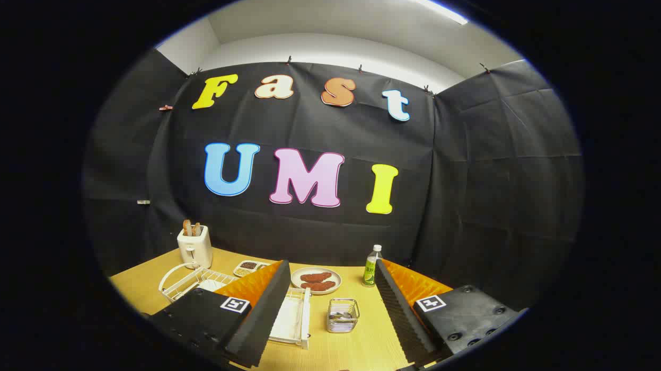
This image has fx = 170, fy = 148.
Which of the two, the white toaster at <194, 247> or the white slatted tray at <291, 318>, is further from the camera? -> The white toaster
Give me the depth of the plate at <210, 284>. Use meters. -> 0.400 m
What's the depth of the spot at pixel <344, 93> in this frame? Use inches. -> 35.6 in
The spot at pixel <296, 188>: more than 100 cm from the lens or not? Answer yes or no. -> No
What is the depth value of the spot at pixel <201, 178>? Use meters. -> 0.731 m
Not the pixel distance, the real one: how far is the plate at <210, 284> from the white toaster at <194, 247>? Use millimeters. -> 167 mm
